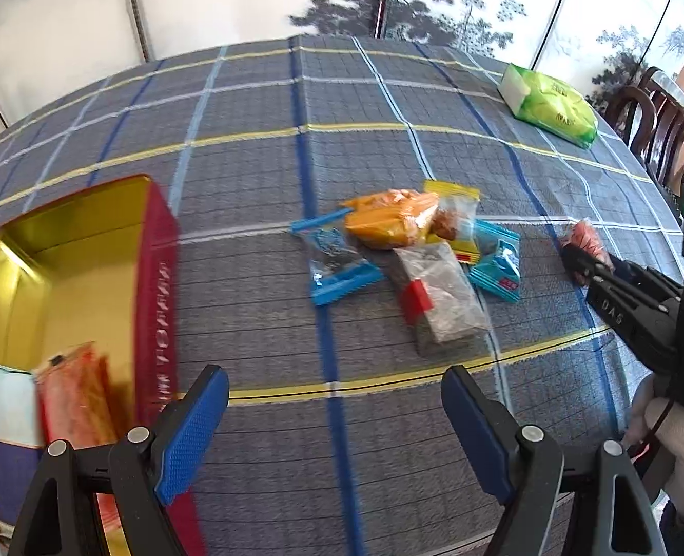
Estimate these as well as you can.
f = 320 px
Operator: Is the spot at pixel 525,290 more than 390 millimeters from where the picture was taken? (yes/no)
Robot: No.
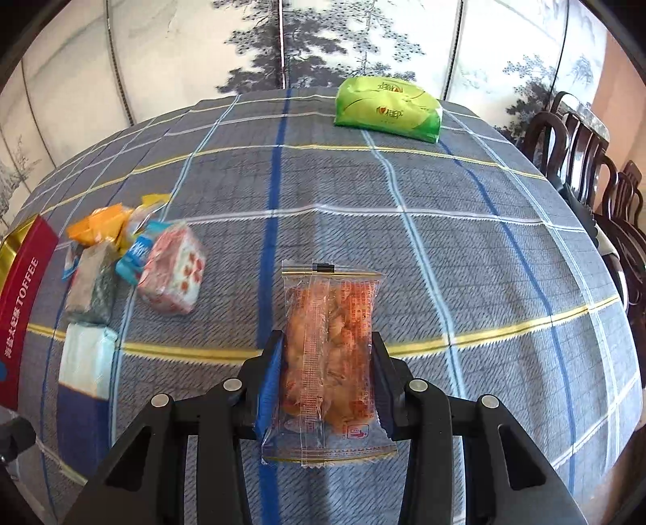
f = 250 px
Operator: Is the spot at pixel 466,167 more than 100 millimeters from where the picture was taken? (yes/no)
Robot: Yes.
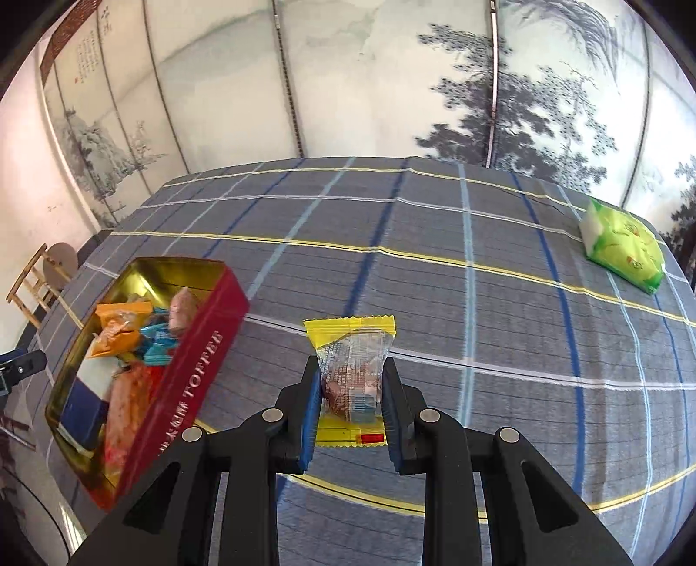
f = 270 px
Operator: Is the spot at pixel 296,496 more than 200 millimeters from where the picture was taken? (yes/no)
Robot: No.
